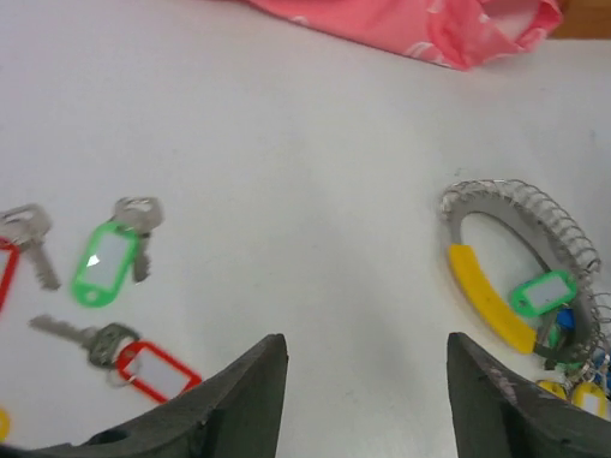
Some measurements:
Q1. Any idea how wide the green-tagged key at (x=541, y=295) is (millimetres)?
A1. Something like 22 mm.

